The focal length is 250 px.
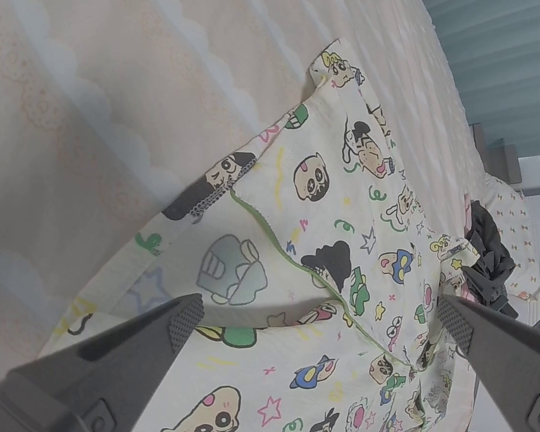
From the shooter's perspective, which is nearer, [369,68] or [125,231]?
[125,231]

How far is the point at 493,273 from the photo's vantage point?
0.587m

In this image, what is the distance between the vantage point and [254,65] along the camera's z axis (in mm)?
161

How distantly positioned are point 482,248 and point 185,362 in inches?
31.62

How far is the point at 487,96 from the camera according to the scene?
0.991 meters

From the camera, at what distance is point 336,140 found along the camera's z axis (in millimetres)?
198

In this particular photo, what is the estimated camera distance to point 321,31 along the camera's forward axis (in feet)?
0.687

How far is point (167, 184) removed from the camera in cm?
12.7

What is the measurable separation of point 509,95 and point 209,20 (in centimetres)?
166.9

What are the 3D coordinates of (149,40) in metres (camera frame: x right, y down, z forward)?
(-0.072, -0.093, 0.115)

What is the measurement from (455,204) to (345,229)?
0.526 meters

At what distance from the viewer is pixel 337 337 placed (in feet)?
0.623

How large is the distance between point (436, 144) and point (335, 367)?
1.595 feet

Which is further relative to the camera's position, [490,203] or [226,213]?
[490,203]

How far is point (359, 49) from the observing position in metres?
0.259

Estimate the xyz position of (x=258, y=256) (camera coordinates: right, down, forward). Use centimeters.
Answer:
(-0.7, 2.6, 16.0)

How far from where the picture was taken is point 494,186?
1.012 m

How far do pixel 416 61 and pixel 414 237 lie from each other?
15.06 inches

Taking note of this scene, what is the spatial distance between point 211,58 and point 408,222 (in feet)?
0.972

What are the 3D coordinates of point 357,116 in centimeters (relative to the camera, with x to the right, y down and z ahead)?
(8.8, -10.3, 23.5)

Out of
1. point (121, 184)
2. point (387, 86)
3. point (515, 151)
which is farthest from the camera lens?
point (515, 151)

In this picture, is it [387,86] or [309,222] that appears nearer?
[309,222]

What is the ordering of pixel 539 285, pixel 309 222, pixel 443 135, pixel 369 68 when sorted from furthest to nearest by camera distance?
pixel 539 285
pixel 443 135
pixel 369 68
pixel 309 222
